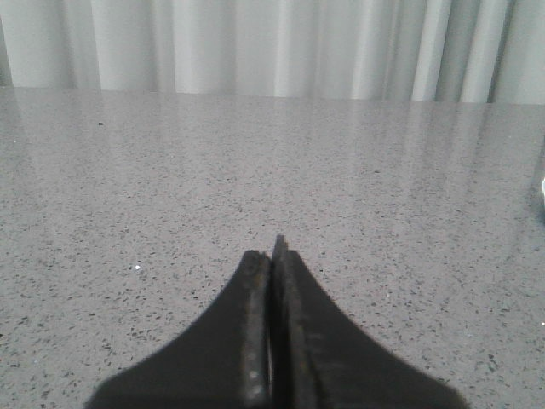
Tell me how far into the scene the spot at <148, 315> sits, measured from the camera. [inches] Tell me briefly. Answer: Maybe 8.7 in.
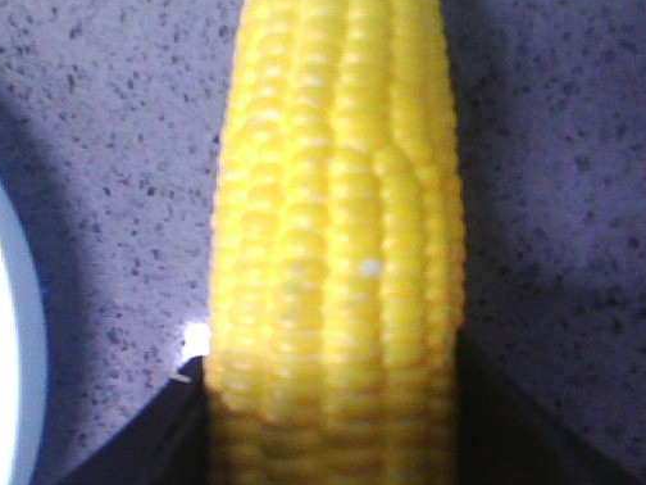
Tell me how far into the scene the spot at <10, 28> sits, measured from the camera. [inches] Tell me briefly. Answer: Maybe 6.8 in.
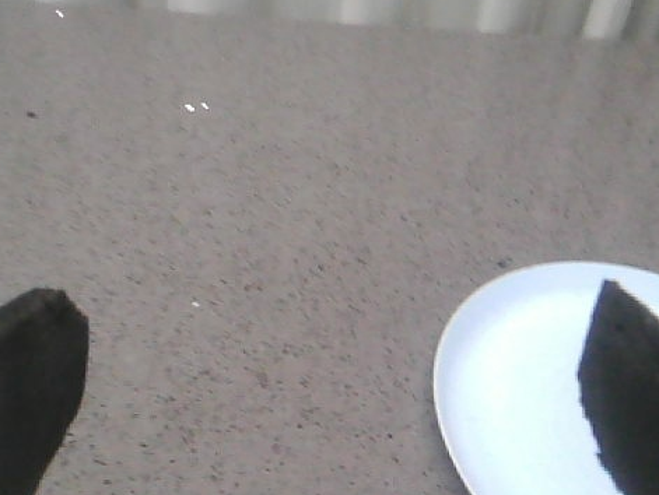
Tell me how far into the scene the spot at <536, 378> sits, measured from the camera. [inches] Tell me briefly. Answer: Maybe 13.6 in.
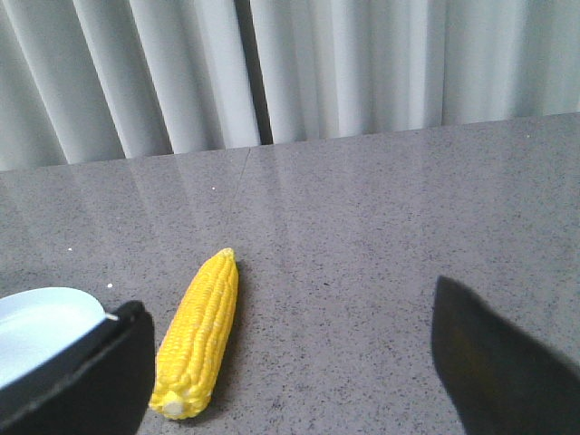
Tell me how far into the scene the spot at <172, 60> sits, measured from the camera. [inches] Tell me briefly. Answer: Maybe 27.9 in.
